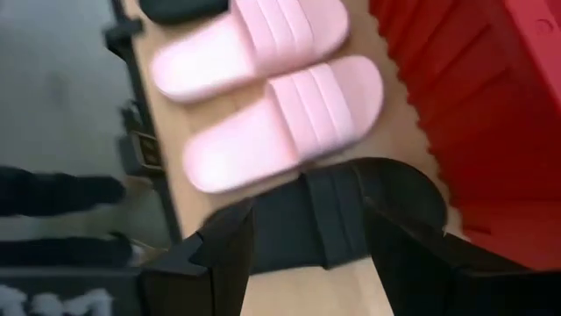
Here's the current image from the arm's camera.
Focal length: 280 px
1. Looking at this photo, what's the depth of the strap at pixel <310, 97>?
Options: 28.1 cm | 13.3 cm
28.1 cm
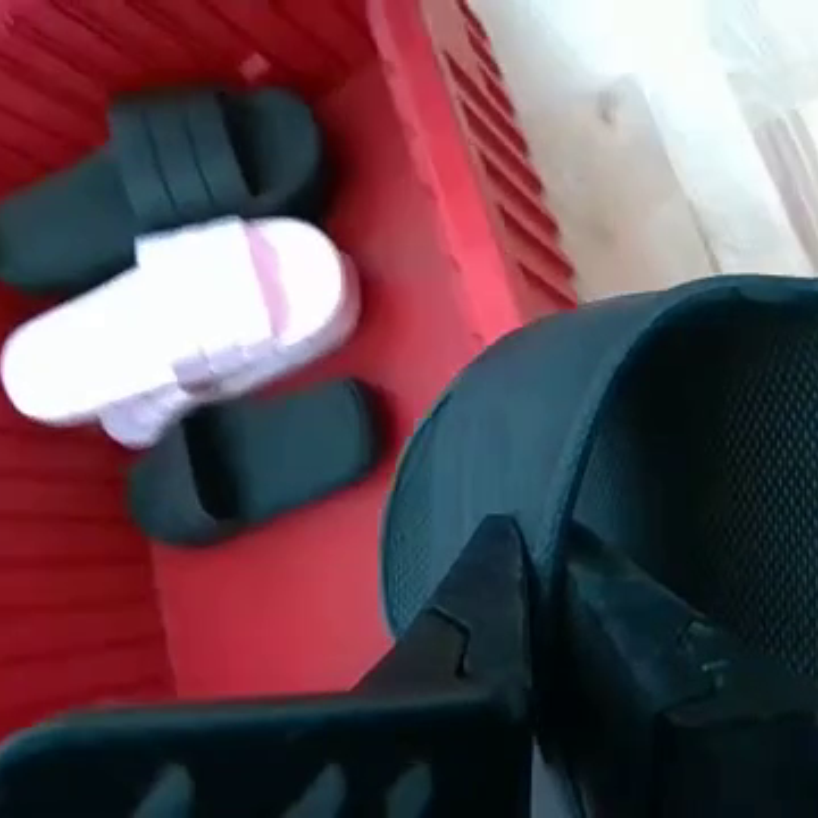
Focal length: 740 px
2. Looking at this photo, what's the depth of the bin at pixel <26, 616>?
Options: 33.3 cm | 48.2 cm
48.2 cm
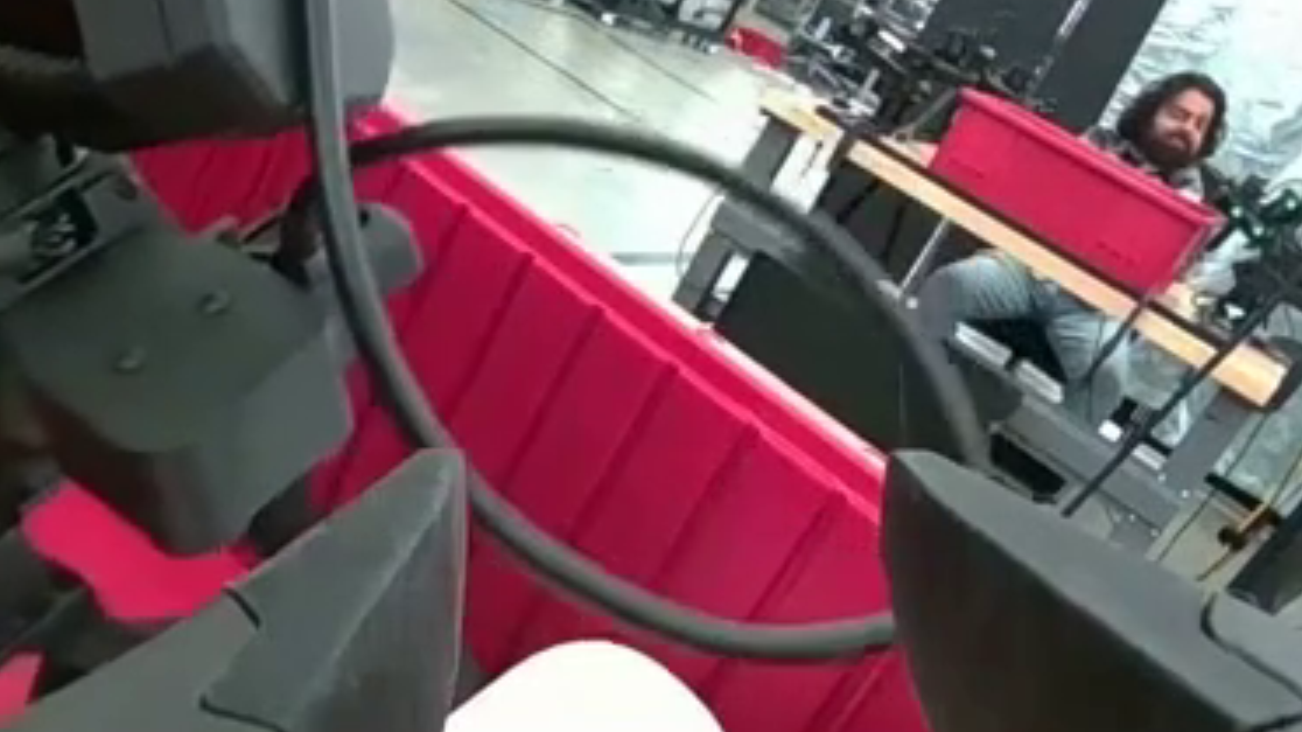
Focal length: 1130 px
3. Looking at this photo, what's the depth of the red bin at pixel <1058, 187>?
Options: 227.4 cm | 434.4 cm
227.4 cm
